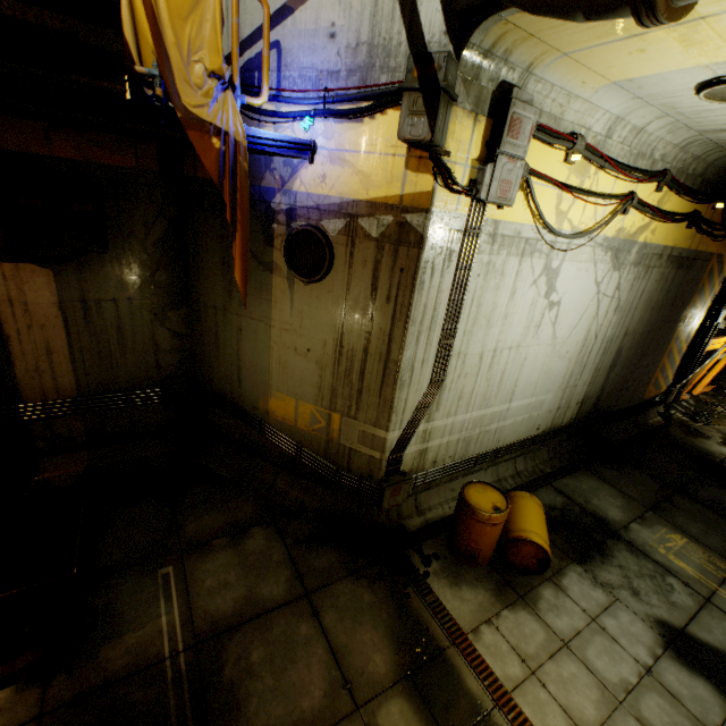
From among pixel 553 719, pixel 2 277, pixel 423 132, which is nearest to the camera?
pixel 423 132

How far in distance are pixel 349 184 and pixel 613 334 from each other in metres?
7.22

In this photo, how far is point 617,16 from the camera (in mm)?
2279

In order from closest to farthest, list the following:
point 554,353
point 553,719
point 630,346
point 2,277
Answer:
point 553,719 → point 2,277 → point 554,353 → point 630,346

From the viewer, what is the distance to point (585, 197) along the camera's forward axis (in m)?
5.95

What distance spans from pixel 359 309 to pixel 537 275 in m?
3.17

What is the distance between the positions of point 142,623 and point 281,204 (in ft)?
19.6

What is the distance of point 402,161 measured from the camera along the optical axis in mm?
4465

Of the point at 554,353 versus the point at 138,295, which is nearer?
the point at 138,295

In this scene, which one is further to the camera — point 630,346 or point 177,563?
point 630,346

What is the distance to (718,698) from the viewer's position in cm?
479

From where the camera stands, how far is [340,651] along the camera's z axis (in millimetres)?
4715

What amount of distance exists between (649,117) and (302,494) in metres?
8.49

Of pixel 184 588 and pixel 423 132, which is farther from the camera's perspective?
pixel 184 588

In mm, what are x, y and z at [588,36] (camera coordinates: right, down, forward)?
(2280, -3302, 3676)

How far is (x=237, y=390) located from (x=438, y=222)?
468 cm

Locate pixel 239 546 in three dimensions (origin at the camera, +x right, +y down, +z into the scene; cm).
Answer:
(-201, 298, 591)

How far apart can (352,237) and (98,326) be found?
183 inches

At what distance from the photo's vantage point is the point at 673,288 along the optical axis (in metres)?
9.15

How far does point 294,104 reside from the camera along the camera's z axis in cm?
474

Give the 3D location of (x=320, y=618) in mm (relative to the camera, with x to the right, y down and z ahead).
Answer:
(-592, 3559, 5051)

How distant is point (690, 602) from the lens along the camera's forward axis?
6.04m

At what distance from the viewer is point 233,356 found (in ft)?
22.0
